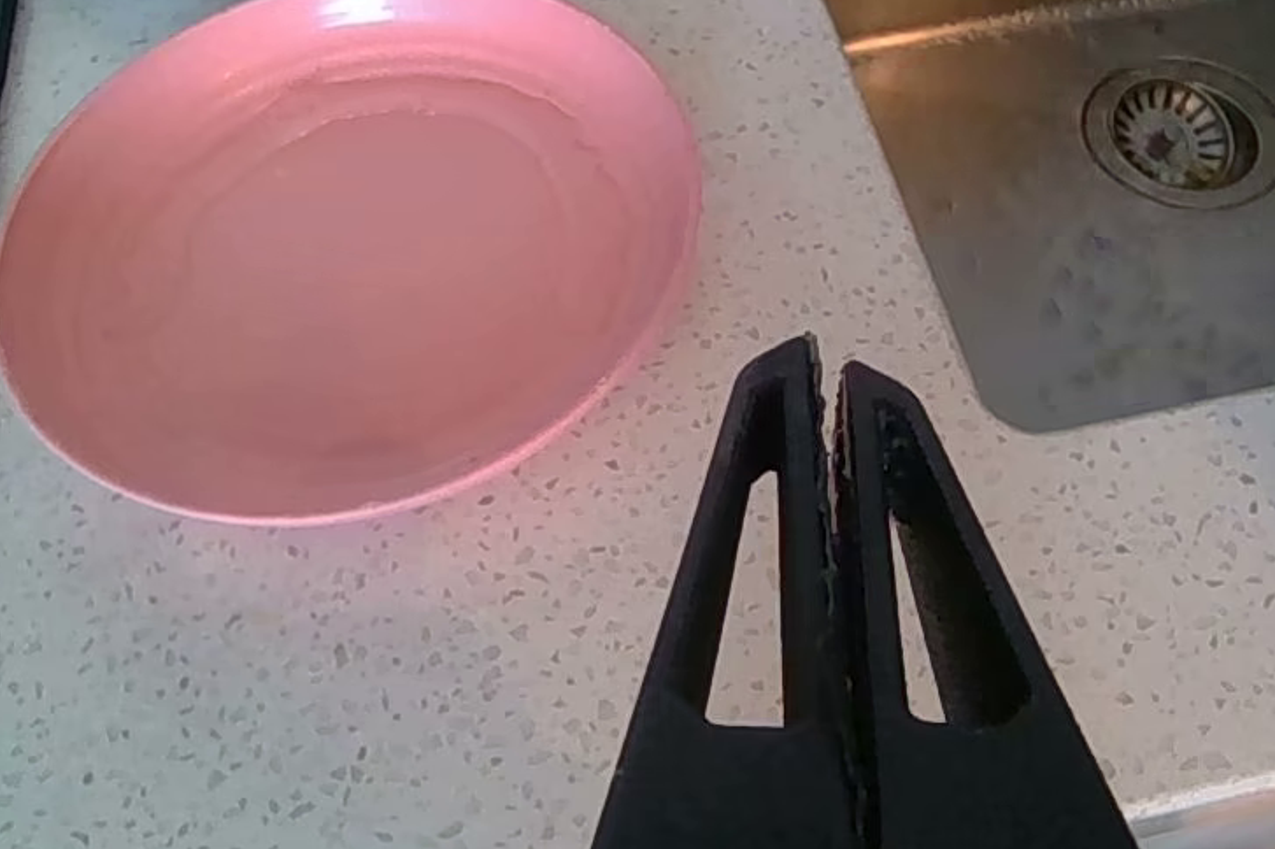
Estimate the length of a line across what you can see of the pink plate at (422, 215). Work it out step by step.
Physical size ≈ 20.9 cm
Edges: (12, 392), (679, 106)
Apparent size = √((679 - 12)² + (392 - 106)²) = 726 px
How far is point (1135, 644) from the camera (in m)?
0.279
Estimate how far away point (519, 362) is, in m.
0.333
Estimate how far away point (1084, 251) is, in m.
0.609
